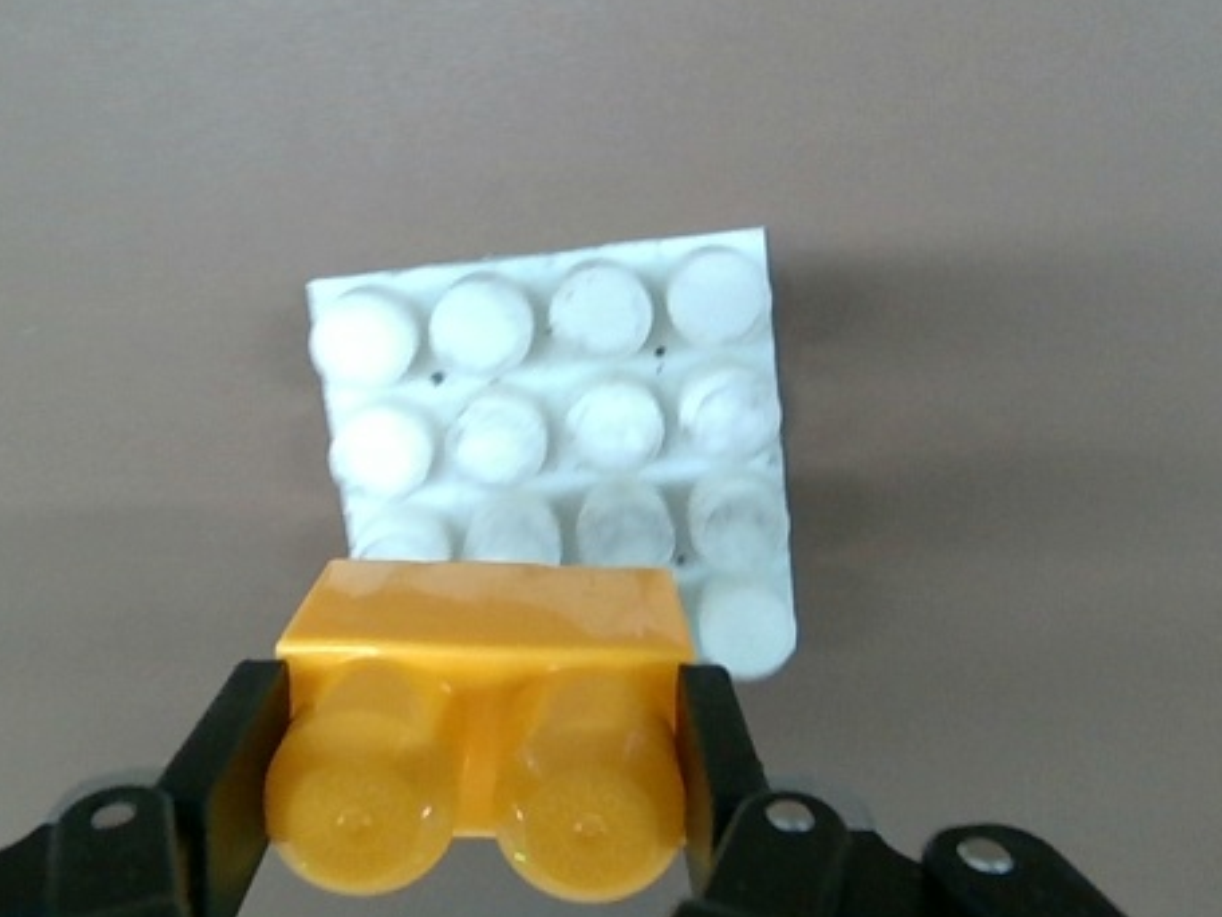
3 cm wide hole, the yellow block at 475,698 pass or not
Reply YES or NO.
NO
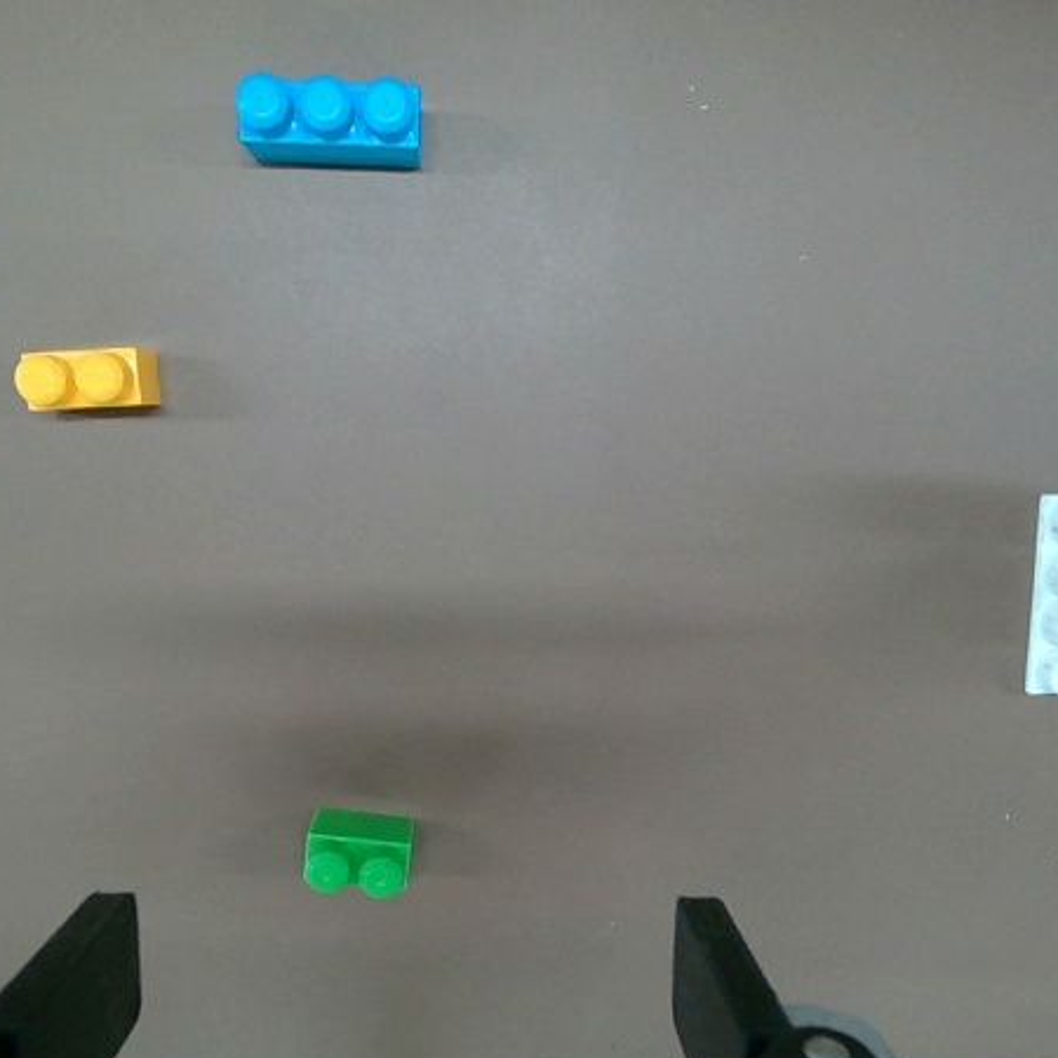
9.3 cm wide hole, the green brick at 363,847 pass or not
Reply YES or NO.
YES
